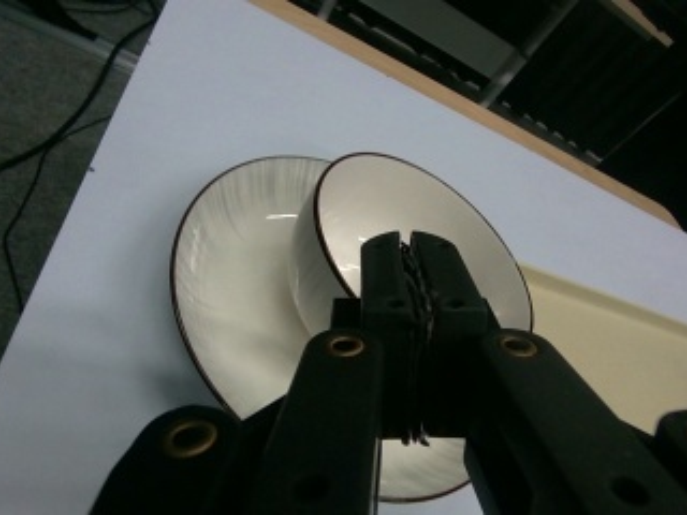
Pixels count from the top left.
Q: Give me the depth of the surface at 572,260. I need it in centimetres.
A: about 42.6 cm
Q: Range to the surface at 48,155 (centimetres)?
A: about 100.1 cm
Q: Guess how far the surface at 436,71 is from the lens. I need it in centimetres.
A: about 220.5 cm
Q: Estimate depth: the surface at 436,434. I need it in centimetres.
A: about 8.5 cm
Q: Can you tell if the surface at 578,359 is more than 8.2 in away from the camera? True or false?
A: true
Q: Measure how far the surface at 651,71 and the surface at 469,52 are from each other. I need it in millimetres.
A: about 1149 mm
